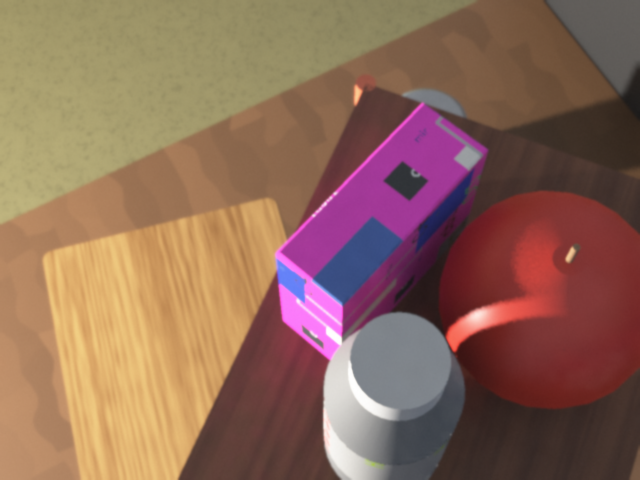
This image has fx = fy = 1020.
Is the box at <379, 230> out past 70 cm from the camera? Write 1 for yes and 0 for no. 0
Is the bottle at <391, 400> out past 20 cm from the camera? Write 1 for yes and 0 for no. 1
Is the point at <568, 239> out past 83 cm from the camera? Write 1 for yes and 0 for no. 0
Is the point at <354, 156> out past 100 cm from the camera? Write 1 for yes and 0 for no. 0
